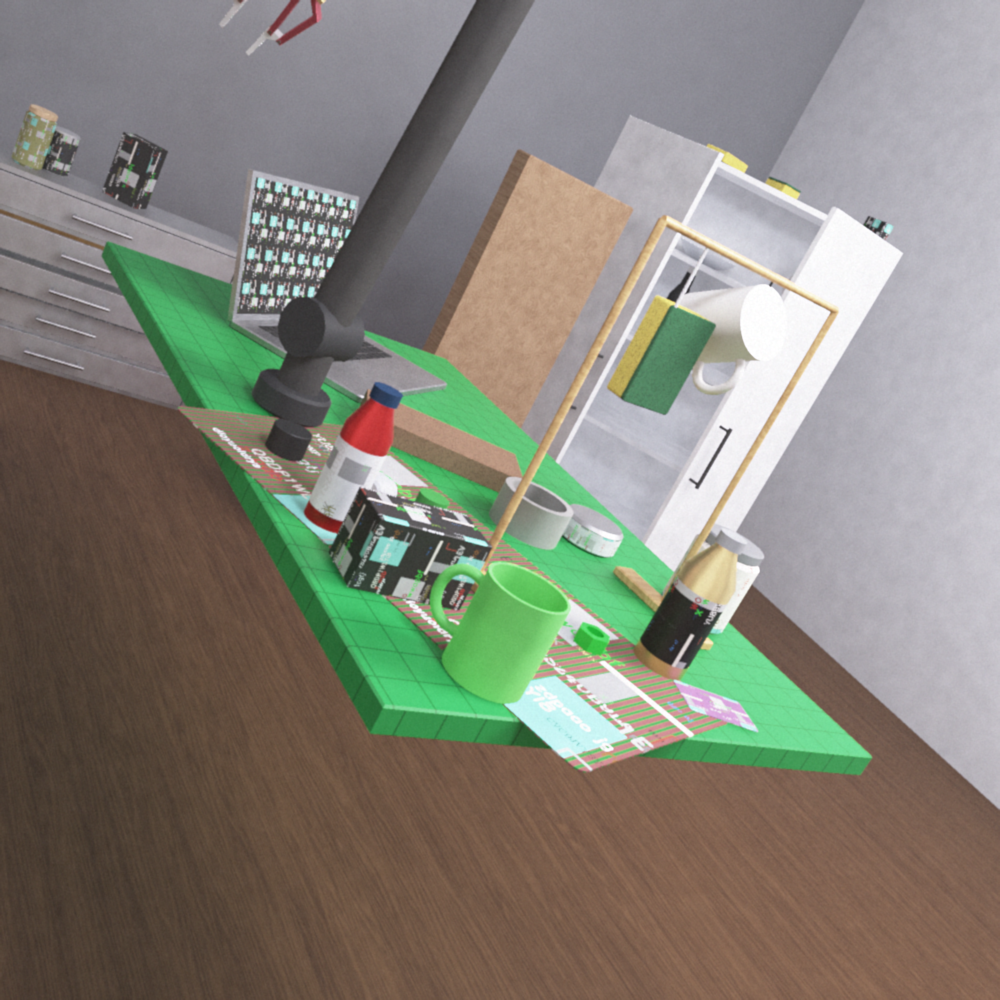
Which is more close to camera, the laptop at (294,266) or the sponge at (660,356)? The sponge
what is distance of the bottle at (691,608) to the camera
(Unit: meters) About 1.11 m
Determine whether the can at (592,532) is located at a distance greater than 2 m from the camera. No
